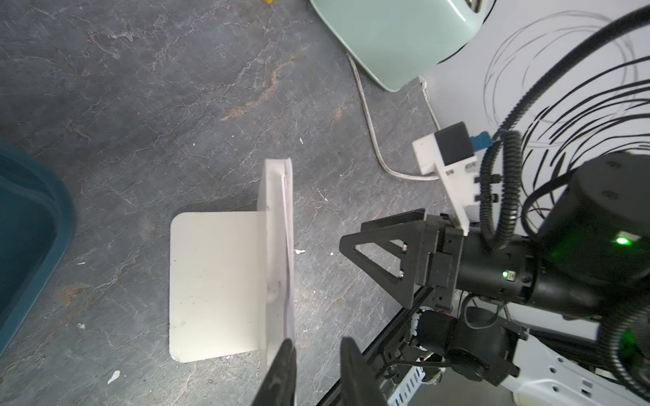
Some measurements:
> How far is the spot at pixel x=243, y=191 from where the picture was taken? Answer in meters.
~0.305 meters.
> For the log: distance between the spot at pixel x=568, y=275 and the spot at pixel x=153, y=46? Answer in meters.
~0.430 meters.
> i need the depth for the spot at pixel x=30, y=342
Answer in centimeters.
~19.5 centimeters.
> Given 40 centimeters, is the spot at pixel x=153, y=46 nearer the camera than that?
Yes.
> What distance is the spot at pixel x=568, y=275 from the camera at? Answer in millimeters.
~179 millimeters.
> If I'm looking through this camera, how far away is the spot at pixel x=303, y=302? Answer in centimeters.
~33.7 centimeters.
